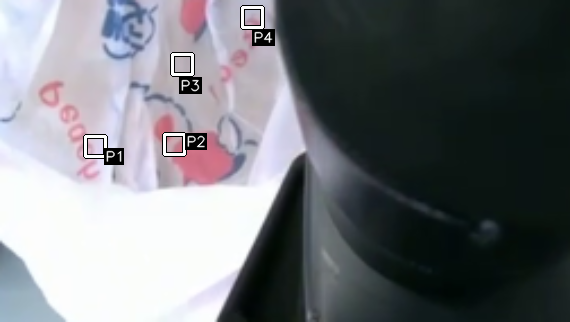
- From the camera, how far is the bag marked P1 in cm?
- about 34.1 cm
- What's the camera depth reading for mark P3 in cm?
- about 33.9 cm
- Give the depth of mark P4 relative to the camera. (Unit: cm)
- about 31.9 cm
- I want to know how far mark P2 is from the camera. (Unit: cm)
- about 33.7 cm
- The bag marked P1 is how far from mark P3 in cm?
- about 7.3 cm
